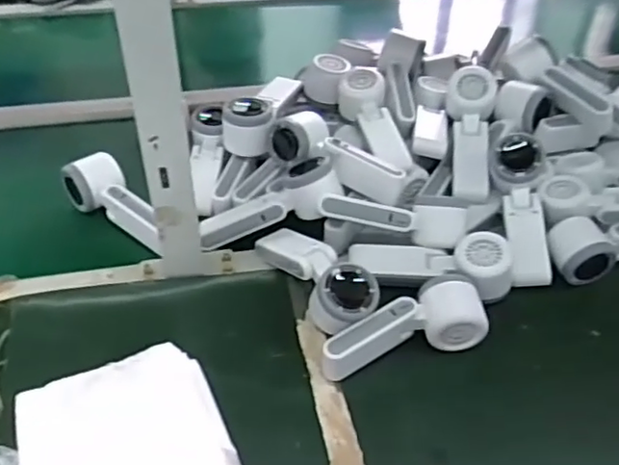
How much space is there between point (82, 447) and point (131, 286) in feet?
0.64

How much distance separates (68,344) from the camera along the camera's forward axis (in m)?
0.60

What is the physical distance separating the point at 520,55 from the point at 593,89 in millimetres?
109

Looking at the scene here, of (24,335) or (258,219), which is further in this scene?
(258,219)

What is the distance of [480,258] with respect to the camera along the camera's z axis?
0.62m

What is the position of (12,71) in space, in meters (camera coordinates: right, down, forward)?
(-0.802, -0.433, 1.693)

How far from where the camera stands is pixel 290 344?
0.61 meters

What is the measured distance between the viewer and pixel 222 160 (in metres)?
0.77

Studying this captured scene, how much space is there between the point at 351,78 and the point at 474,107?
155 mm

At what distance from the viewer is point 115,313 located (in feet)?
2.05

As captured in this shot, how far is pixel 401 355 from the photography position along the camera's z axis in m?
0.62

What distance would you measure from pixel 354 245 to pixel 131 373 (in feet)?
0.90

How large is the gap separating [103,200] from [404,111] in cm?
36.7

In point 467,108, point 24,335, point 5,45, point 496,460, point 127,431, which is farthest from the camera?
point 5,45

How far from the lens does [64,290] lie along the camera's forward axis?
2.089ft

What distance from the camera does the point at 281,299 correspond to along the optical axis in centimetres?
64.6

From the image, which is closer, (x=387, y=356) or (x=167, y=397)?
(x=167, y=397)

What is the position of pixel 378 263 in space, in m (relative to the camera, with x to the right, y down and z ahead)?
(0.072, 0.032, 0.655)

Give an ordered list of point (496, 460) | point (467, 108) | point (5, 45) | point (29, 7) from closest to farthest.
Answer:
point (496, 460) < point (467, 108) < point (29, 7) < point (5, 45)

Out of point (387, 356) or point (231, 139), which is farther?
point (231, 139)

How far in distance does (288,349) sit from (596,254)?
321mm

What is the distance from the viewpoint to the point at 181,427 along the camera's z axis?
507mm

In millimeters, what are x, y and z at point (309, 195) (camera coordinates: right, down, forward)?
(0, -40, 683)
